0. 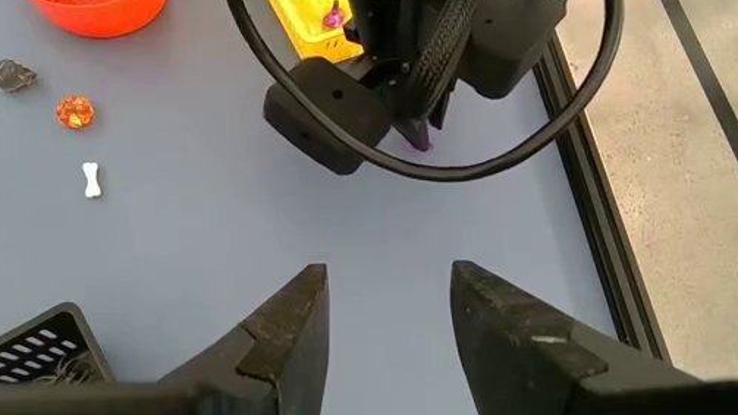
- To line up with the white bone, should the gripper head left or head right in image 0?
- Left.
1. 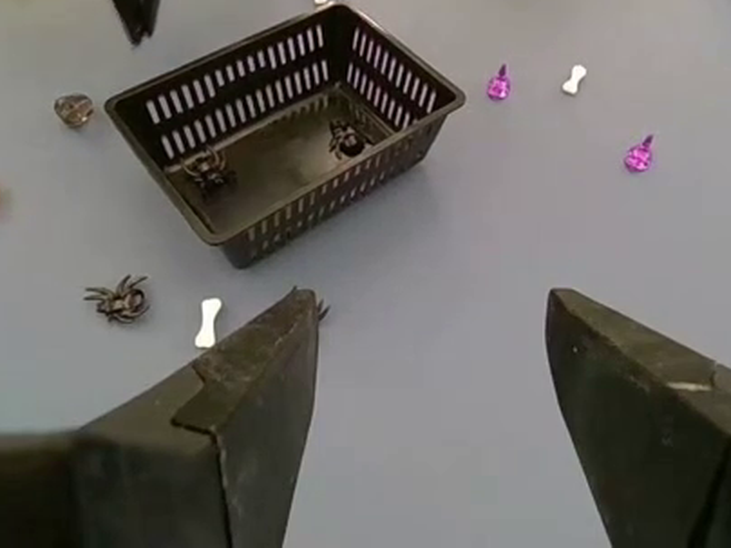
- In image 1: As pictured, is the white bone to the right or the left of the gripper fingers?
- Left.
